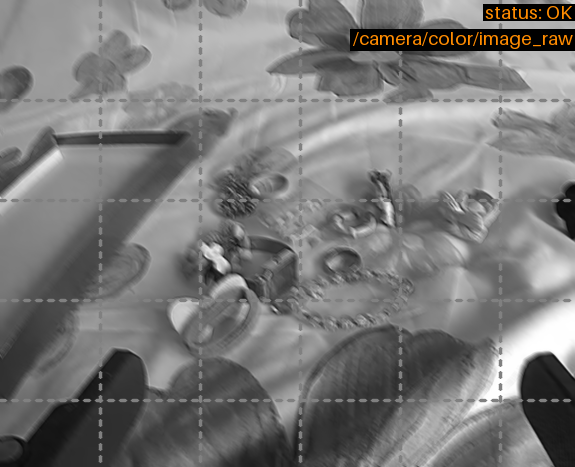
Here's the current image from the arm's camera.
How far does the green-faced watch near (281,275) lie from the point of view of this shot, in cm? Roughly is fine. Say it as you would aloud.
Twenty-eight centimetres.

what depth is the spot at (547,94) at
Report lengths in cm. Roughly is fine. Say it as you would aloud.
Forty-three centimetres.

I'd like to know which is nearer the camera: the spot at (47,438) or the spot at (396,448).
The spot at (47,438).

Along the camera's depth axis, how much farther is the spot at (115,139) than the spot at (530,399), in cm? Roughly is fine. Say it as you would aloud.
Thirty-six centimetres.

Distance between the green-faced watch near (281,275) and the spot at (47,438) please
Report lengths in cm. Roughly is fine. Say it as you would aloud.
Twenty-one centimetres.

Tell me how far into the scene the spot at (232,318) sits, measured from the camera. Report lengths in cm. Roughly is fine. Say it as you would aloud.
Twenty-five centimetres.

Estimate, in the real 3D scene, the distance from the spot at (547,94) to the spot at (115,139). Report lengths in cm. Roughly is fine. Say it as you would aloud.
Forty-eight centimetres.

